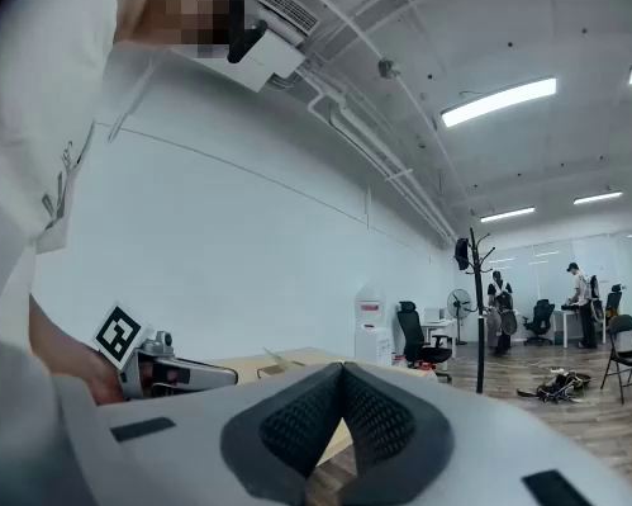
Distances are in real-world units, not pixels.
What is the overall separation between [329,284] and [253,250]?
0.800m

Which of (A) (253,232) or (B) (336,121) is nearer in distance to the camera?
(A) (253,232)

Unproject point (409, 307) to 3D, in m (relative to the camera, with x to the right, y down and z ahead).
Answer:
(1.358, 0.790, 2.499)

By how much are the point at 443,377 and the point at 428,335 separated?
784mm

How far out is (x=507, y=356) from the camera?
212.0cm

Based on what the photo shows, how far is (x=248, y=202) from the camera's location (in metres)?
1.479

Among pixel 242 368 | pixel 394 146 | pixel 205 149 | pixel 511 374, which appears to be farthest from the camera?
pixel 394 146

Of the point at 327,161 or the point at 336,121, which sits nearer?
the point at 336,121

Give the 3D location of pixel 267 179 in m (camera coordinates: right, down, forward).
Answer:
(-0.424, -0.636, 1.632)

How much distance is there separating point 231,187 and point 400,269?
102.20 inches

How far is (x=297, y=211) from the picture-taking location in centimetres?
177.1

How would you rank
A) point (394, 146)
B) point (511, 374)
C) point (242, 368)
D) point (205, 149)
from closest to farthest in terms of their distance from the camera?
point (242, 368), point (205, 149), point (511, 374), point (394, 146)

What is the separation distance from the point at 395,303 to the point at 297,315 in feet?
5.598

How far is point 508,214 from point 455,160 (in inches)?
67.12

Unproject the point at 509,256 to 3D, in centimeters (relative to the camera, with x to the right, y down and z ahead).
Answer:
(483.5, -1.6, 338.0)

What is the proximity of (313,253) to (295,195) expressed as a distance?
56.0cm

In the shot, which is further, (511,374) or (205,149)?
(511,374)

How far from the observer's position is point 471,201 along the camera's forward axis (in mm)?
4021

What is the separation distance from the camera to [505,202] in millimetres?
3610

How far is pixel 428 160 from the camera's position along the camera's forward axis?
3.224 metres

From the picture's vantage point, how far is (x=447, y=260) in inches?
184.38

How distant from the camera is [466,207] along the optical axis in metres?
4.291

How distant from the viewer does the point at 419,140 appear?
2814 millimetres
